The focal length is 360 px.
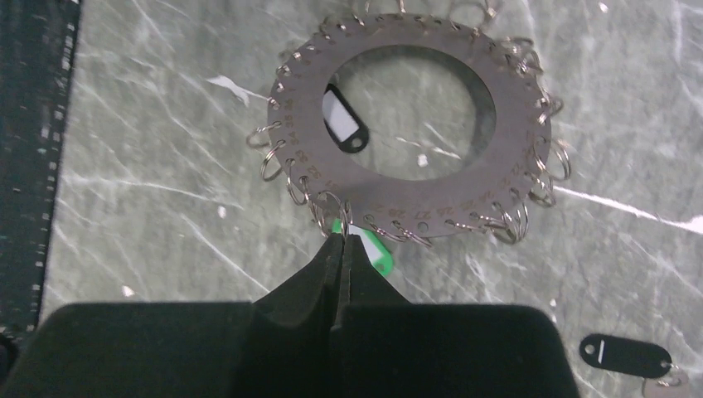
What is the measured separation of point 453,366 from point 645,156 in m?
0.238

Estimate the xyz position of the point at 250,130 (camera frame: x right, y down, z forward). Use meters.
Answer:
(-0.072, -0.045, 0.241)

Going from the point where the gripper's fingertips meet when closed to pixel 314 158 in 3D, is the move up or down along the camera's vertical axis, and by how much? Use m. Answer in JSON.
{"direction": "up", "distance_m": 0.039}

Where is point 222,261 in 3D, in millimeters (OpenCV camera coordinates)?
(-98, 46, 259)

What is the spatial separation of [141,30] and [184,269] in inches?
6.68

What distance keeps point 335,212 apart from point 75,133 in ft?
0.719

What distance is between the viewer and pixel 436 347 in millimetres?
31

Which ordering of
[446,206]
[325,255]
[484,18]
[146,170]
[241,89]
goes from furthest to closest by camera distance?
[146,170] > [241,89] > [484,18] > [446,206] > [325,255]

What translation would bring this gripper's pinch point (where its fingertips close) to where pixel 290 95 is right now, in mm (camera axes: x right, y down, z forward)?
(-31, -74, 46)

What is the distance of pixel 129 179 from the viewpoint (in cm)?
26.2

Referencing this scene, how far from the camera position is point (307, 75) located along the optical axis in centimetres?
19.6

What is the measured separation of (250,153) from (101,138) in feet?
0.384

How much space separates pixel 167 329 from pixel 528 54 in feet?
0.749

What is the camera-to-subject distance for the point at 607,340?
221mm

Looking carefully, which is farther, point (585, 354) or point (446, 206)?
point (585, 354)

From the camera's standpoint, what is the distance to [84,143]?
0.864ft

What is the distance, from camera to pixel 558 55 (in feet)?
0.668

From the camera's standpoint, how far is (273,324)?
0.041m

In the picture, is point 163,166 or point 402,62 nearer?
point 402,62

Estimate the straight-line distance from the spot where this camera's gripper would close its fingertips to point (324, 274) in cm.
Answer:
5.1

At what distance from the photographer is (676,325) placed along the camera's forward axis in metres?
0.215

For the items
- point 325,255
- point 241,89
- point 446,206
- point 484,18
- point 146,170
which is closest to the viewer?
point 325,255

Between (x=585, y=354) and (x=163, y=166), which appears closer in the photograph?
(x=585, y=354)

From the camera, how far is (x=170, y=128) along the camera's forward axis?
250mm

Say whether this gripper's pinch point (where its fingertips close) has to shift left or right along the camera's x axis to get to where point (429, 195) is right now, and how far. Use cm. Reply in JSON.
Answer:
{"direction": "right", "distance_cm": 4.2}

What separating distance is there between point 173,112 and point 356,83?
130 millimetres

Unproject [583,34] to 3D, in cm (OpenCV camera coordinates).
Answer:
(12.7, -9.2, 20.0)
